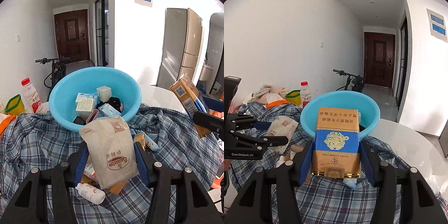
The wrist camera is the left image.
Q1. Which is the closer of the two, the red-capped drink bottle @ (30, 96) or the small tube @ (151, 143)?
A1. the small tube

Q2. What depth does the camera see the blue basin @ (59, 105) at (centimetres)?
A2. around 32.6 centimetres

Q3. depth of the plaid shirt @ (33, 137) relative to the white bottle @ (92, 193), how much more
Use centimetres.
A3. around 7.6 centimetres

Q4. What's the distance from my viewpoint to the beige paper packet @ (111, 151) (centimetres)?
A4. around 10.1 centimetres

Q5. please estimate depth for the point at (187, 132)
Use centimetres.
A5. around 32.5 centimetres

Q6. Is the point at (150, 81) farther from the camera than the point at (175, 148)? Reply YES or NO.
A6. YES

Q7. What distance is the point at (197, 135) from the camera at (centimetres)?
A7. around 32.9 centimetres

